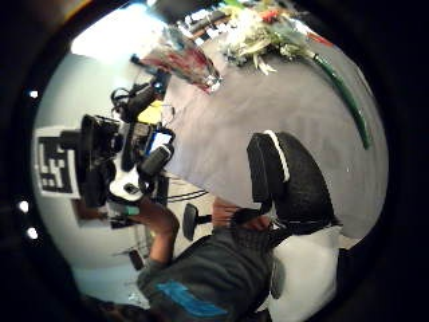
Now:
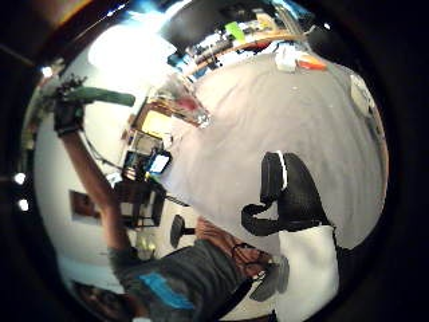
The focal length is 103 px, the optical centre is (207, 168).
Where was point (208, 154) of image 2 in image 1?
[227, 120]
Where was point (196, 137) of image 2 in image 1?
[204, 105]
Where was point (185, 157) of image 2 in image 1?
[193, 130]
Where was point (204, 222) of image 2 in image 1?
[223, 207]
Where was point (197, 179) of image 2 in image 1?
[216, 153]
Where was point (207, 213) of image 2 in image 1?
[239, 198]
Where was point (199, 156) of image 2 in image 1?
[213, 125]
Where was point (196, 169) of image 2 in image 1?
[212, 142]
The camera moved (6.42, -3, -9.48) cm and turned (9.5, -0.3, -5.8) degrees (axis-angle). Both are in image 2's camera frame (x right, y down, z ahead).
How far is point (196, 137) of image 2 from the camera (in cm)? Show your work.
In image 1: (204, 105)
Lens distortion: too large to triangulate
Estimated depth: about 46.6 cm
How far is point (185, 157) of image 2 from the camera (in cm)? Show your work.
In image 1: (193, 130)
Lens distortion: small
With the camera's turn undone = (193, 130) rotated by (-9.5, 0.3, 5.8) degrees = (197, 147)
Shift in x = 197 - 185 = 12 px
Pixels from centre = 197 - 207 = -10 px
Depth = (focal length * move right - pixels from centre * move ahead) / shift = (103 * 6.42 - (-10) * (-9.48)) / 12 = (661.26 - 94.8) / 12 = 566.46 / 12 = 47.2 cm
